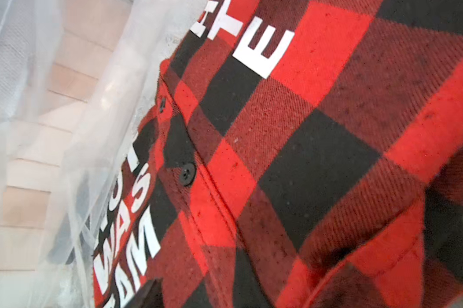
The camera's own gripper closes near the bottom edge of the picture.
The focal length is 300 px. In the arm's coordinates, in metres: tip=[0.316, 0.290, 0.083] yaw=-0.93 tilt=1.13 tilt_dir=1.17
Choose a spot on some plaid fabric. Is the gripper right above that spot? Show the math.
Plaid fabric: pixel (358, 80)
Where the gripper would land: (273, 296)
Error right in the image ≈ 0.038 m
Error up in the image ≈ 0.064 m
Image right, in the arm's axes = (cos(yaw), sin(yaw)) = (cos(-0.93), sin(-0.93)) = (0.598, -0.802)
Image up, in the arm's axes = (-sin(yaw), cos(yaw)) = (0.802, 0.598)
Move = error right × image right + error up × image up = 0.038 × (0.598, -0.802) + 0.064 × (0.802, 0.598) = (0.074, 0.008) m
New position = tip + move = (0.316, 0.290) + (0.074, 0.008) = (0.390, 0.298) m
Length of the move = √(0.074² + 0.008²) = 0.074 m
Lined up (within 0.02 m)? 0.074 ≥ 0.02, so no
